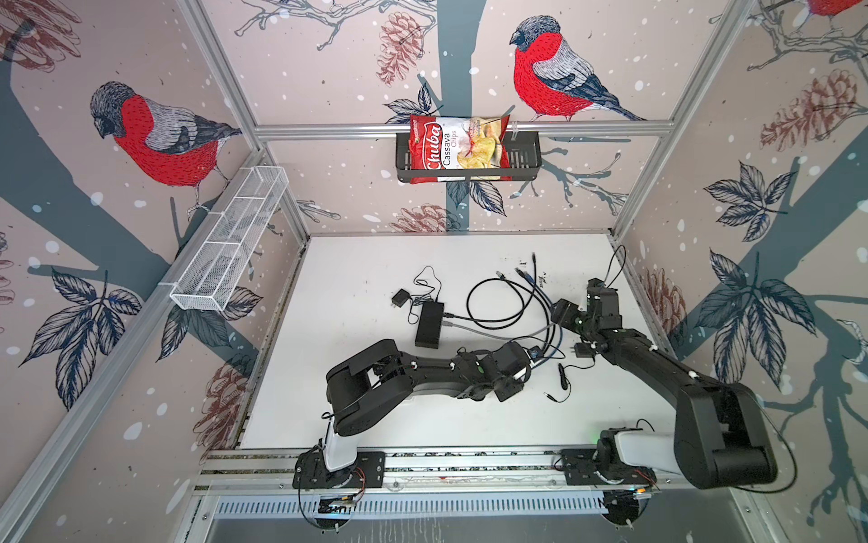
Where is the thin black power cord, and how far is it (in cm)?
(433, 290), 106.8 cm
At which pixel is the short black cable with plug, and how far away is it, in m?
(565, 383), 0.864 m
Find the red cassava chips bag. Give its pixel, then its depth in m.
(436, 142), 0.906 m
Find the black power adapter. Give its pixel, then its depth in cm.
(400, 297), 104.0 cm
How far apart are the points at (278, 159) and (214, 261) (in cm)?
43.9
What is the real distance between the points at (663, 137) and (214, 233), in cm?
123.7
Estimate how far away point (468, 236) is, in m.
1.288
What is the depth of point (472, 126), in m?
0.884
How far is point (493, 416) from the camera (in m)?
0.827
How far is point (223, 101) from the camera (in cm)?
86.5
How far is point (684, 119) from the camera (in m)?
0.928
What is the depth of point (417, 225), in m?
1.278
